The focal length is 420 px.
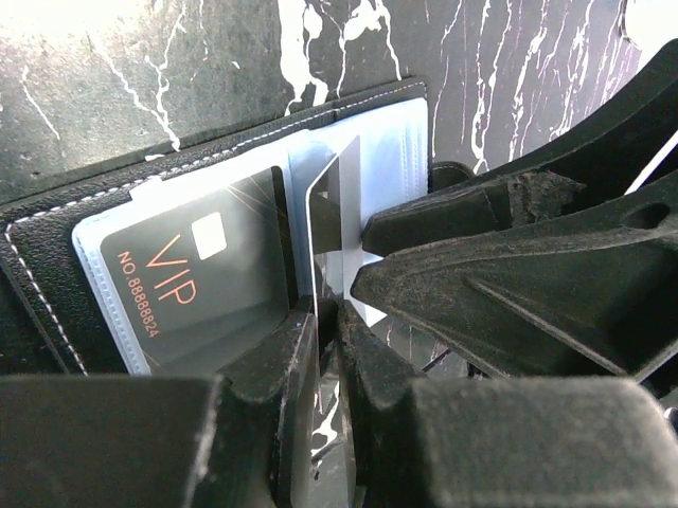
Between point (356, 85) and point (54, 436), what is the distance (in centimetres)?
14.0

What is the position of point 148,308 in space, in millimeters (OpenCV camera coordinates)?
(-46, 13, 104)

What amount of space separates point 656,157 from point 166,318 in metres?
0.156

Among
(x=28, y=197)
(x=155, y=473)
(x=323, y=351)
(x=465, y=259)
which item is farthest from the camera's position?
(x=323, y=351)

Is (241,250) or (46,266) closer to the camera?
(46,266)

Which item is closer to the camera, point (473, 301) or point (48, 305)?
point (48, 305)

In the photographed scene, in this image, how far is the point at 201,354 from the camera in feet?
0.397

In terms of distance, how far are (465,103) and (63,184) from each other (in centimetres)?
18.2

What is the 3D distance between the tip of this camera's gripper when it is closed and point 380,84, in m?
0.086

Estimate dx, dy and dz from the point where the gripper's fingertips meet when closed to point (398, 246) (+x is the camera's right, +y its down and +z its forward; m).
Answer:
(0.028, -0.023, 0.011)

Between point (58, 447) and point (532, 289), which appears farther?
point (532, 289)

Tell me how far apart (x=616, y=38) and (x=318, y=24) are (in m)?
0.377

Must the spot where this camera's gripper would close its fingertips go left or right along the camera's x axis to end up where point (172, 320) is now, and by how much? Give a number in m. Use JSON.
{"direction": "left", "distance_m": 0.041}

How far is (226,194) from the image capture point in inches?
4.45

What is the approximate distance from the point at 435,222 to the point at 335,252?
0.133 ft

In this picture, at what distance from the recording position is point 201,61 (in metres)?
0.103

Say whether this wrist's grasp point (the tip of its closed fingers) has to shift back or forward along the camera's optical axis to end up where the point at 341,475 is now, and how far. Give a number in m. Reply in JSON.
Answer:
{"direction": "forward", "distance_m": 0.087}

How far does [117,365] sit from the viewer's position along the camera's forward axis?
106 millimetres

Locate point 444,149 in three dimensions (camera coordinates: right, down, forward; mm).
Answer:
(56, -53, 205)

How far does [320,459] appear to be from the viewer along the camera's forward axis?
213 millimetres

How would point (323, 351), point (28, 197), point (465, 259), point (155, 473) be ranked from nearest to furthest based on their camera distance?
1. point (155, 473)
2. point (28, 197)
3. point (465, 259)
4. point (323, 351)

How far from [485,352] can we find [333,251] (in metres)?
0.058

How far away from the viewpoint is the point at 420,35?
0.536 feet

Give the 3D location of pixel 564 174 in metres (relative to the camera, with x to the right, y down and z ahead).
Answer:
(0.078, -0.028, 0.138)

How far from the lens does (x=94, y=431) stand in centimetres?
3.1

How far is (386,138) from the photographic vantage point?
0.516 ft

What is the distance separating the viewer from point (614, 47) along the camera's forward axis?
1.236 feet
